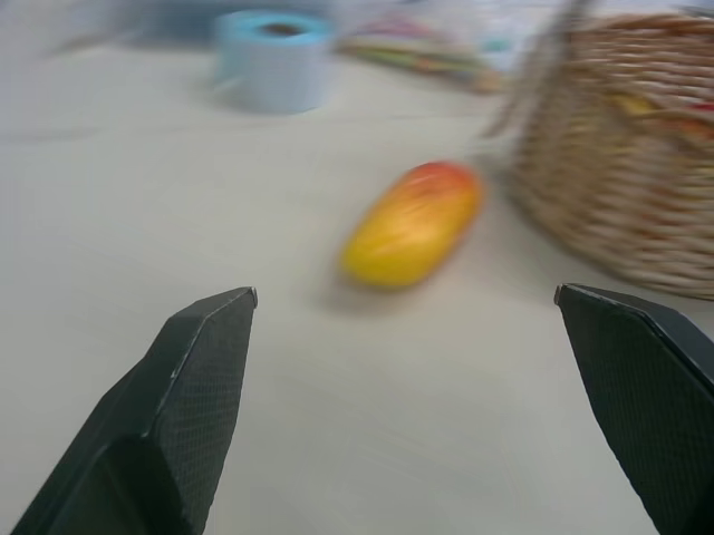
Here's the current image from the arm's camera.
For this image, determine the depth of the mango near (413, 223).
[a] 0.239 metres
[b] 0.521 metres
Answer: [a] 0.239 metres
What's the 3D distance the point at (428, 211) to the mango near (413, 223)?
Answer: 0.016 metres
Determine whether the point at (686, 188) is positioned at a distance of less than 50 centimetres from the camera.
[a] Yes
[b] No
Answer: [a] Yes
